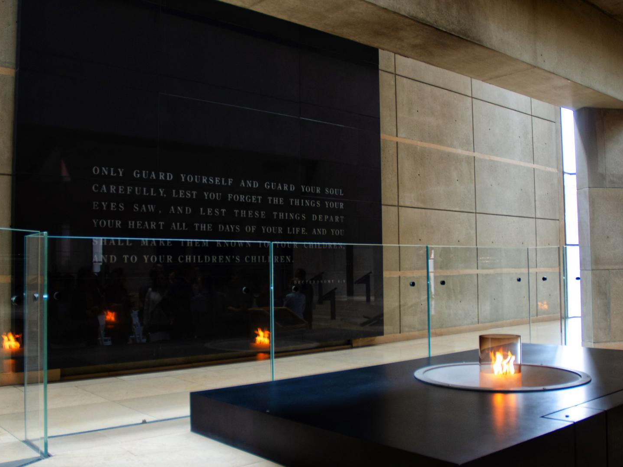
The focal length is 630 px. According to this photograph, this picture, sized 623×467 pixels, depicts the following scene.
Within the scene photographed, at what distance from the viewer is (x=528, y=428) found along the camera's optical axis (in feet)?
11.6

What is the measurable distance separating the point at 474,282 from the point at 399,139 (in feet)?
11.6

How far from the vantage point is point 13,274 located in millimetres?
4541

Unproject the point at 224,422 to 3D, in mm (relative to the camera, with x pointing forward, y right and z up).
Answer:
(4585, -636, -1387)

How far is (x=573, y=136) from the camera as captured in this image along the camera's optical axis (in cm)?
1650

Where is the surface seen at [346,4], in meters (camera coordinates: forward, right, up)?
(6.04, 0.34, 2.20)

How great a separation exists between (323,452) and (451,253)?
20.6 ft

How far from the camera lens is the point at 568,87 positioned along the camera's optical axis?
349 inches

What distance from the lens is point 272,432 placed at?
4.08 meters

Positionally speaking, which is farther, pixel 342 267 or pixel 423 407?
pixel 342 267

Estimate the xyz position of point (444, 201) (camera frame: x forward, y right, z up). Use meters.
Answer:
(12.64, 2.65, 0.63)

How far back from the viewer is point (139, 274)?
599cm

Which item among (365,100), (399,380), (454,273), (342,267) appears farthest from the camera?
(365,100)

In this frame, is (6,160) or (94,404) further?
(6,160)

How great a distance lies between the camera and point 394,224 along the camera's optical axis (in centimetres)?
1168

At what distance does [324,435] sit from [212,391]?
5.32ft

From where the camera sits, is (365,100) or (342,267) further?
(365,100)

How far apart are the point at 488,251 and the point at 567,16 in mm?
3580

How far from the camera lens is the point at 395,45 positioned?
23.6 feet

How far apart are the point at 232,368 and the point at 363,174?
540cm

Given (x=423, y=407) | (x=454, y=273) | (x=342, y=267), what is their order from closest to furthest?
(x=423, y=407)
(x=342, y=267)
(x=454, y=273)

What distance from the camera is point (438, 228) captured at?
1248cm

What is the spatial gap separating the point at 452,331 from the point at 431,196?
3521 mm
